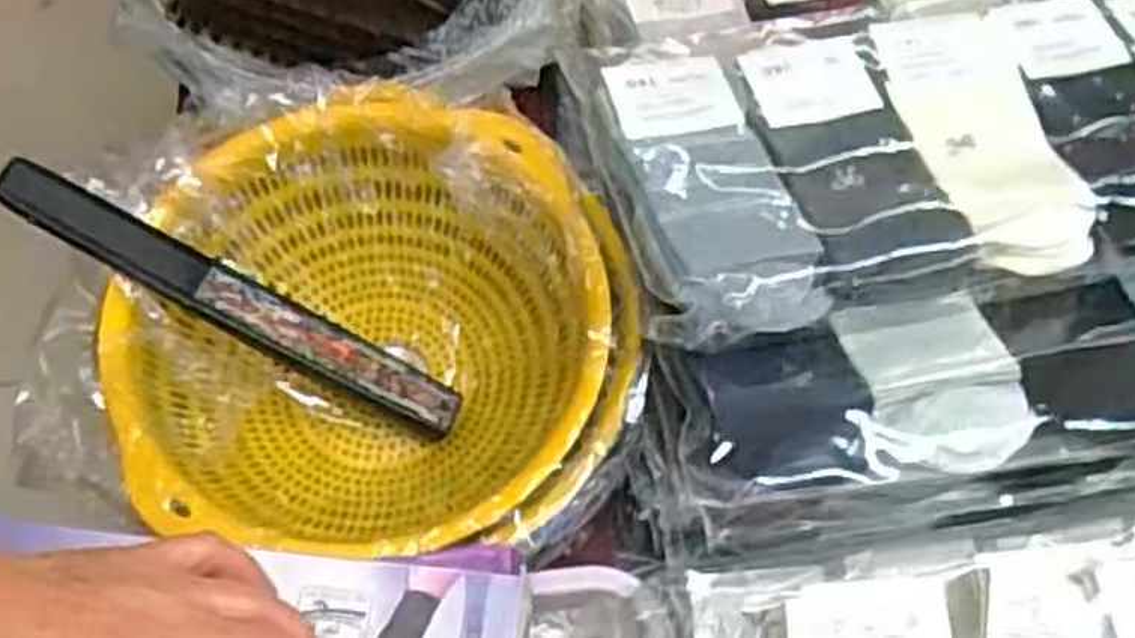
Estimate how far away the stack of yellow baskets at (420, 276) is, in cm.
62.6
